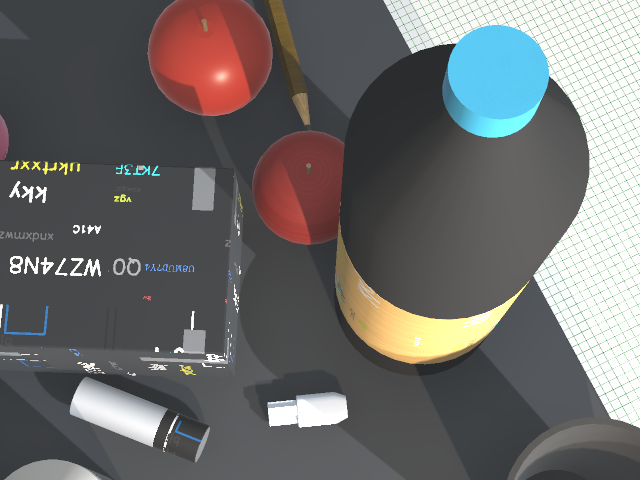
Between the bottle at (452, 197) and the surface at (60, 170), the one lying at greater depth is the surface at (60, 170).
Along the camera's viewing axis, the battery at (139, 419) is 62.6 cm out.
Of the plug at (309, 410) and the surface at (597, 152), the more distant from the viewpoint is the surface at (597, 152).
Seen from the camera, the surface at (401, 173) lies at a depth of 40.9 cm.
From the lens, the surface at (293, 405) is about 64.0 cm away.
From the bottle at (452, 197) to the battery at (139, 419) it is 28.2 cm.
